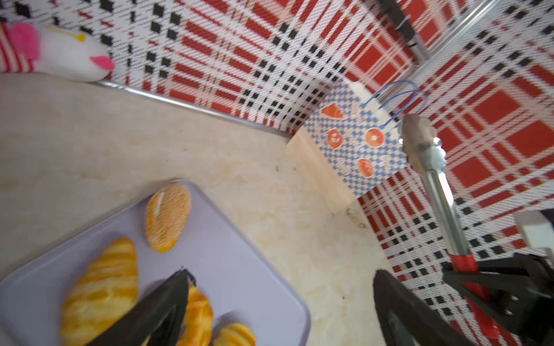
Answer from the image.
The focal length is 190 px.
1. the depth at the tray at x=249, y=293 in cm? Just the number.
35.7
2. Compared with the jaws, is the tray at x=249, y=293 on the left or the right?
left
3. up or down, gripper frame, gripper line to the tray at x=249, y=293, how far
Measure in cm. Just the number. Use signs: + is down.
26.0
